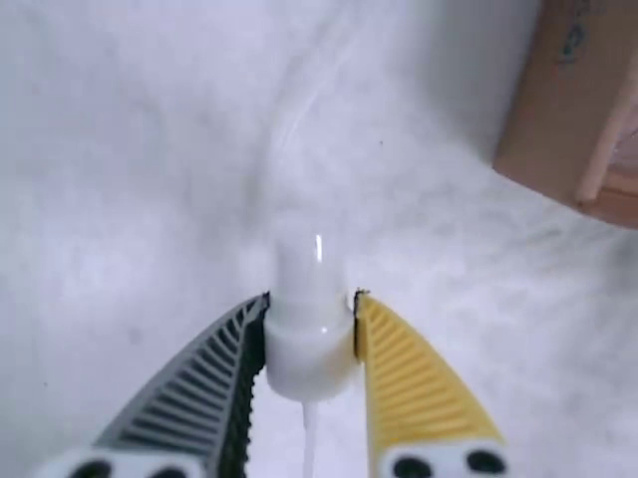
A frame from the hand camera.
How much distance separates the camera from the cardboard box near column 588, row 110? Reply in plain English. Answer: From the lens, the cardboard box near column 588, row 110 is about 10.3 centimetres away.
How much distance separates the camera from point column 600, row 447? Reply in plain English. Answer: From the lens, point column 600, row 447 is about 19.1 centimetres away.
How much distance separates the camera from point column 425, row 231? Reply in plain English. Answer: From the lens, point column 425, row 231 is about 16.4 centimetres away.
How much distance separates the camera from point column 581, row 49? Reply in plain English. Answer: From the lens, point column 581, row 49 is about 10.8 centimetres away.
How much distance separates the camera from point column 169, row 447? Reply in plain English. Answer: From the lens, point column 169, row 447 is about 8.1 centimetres away.
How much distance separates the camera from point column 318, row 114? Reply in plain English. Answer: From the lens, point column 318, row 114 is about 15.2 centimetres away.
